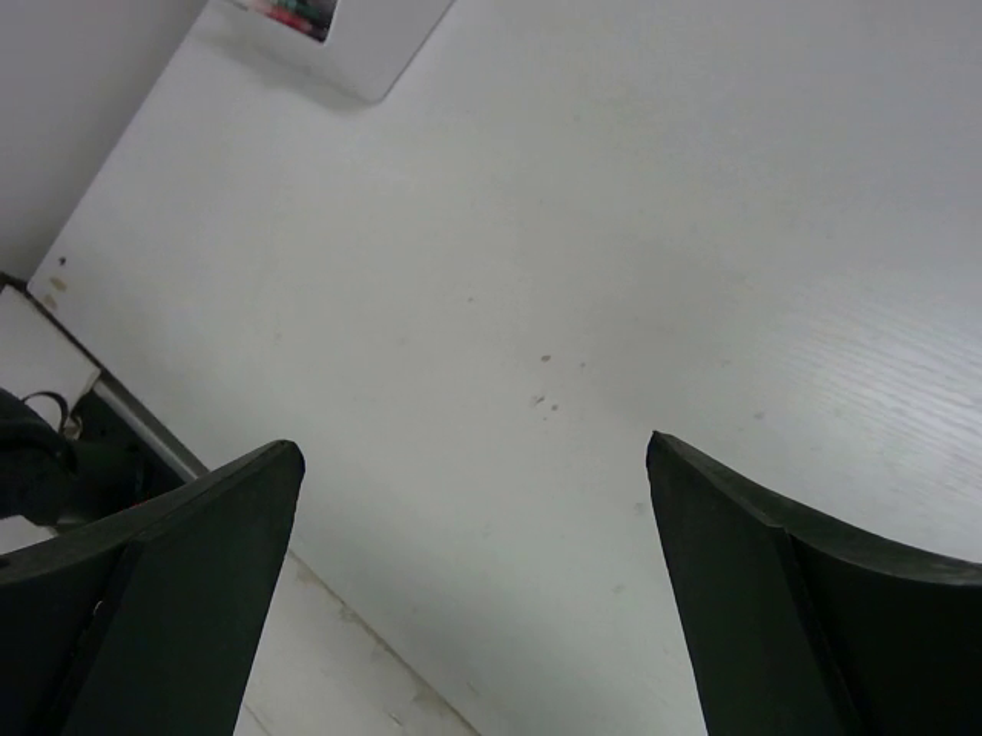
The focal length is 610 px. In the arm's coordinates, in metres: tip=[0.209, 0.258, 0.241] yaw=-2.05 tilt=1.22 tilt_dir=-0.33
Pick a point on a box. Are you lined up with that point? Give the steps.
Box: pixel (369, 34)
Spot straight below the gripper: (630, 517)
Offset right in the picture: about -0.152 m
Offset up in the picture: about 0.349 m
Picture right, in the arm's axes = (cos(yaw), sin(yaw)) = (cos(-2.05), sin(-2.05)) = (-0.461, -0.887)
Picture up, in the arm's axes = (-sin(yaw), cos(yaw)) = (0.887, -0.461)
Move = offset right * picture right + offset up * picture up = -0.152 * (-0.461, -0.887) + 0.349 * (0.887, -0.461) = (0.380, -0.026) m
Target = tip + move = (0.209, 0.258) + (0.380, -0.026) = (0.589, 0.232) m
Length of the move = sqrt(0.380^2 + (-0.026)^2) = 0.381 m
Lined up (within 0.02 m)? 0.381 >= 0.02, so no
